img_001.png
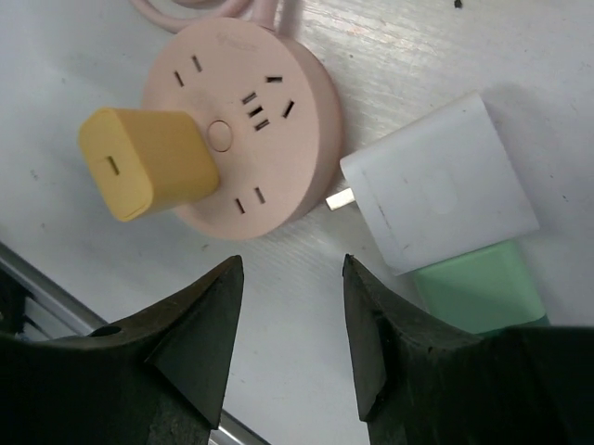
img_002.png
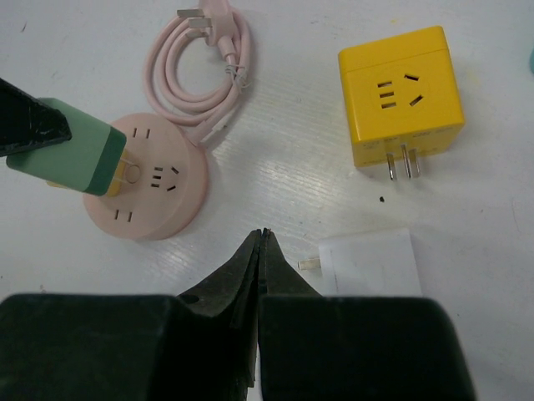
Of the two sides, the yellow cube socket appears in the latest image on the right.
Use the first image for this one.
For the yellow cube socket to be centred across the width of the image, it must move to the right.
